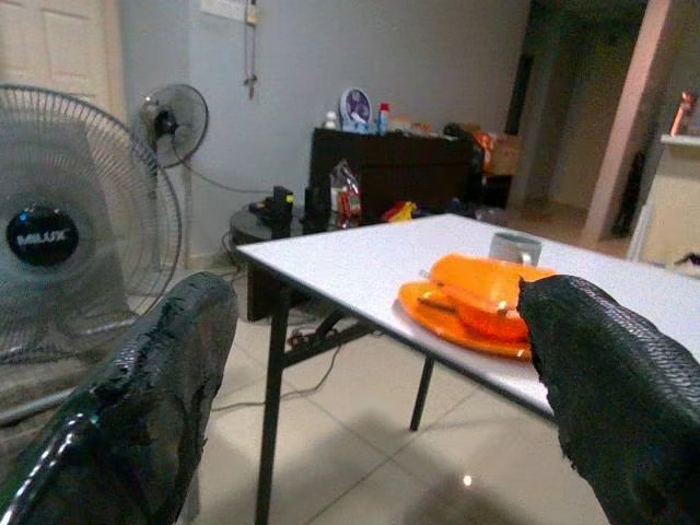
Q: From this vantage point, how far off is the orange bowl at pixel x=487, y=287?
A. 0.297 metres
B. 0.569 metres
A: B
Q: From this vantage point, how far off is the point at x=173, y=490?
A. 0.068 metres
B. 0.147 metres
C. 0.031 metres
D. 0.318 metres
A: A
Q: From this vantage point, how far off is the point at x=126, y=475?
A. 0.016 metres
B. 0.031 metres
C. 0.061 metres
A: C
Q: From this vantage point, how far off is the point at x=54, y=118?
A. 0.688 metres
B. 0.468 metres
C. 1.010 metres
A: A
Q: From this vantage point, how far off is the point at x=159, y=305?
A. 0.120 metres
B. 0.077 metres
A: B
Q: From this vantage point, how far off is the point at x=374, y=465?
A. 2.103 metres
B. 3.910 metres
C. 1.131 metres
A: C
